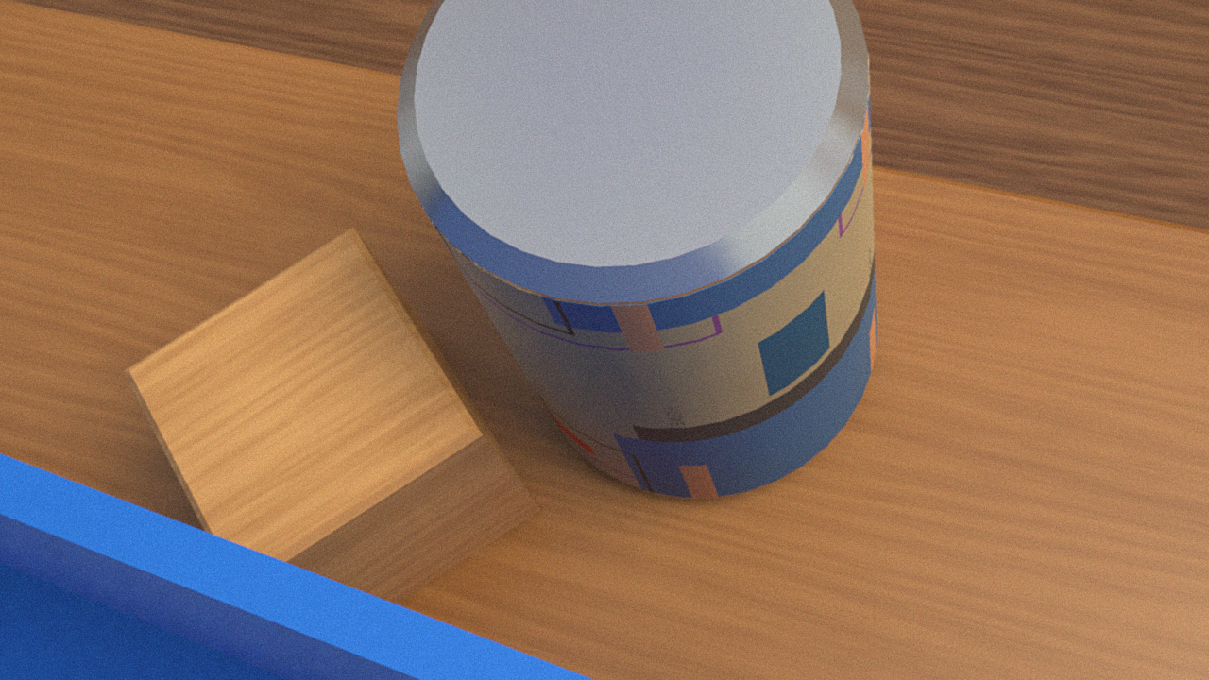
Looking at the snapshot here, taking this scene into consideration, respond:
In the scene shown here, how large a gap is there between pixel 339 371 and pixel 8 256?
13.1 centimetres

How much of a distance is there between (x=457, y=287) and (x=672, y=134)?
5.13 inches

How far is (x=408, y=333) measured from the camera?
11.46 inches

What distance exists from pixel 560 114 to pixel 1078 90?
118.7 centimetres

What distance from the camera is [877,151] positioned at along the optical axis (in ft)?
4.41

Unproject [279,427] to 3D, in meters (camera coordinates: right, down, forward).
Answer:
(-0.060, 0.016, 0.288)

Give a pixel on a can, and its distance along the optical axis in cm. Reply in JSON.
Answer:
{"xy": [659, 219], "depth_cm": 22.6}

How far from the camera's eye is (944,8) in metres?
1.39

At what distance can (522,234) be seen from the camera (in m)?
0.23

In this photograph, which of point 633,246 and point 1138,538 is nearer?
point 633,246

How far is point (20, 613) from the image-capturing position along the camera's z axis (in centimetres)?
33.7

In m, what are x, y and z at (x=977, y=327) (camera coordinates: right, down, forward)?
(0.079, -0.003, 0.327)

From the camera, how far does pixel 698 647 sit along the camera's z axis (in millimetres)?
312

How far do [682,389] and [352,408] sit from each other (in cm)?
6.6

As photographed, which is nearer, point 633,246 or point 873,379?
point 633,246

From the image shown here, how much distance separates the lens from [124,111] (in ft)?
1.27

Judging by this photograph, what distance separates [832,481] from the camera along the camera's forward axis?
0.32m

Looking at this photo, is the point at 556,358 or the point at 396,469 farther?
the point at 396,469
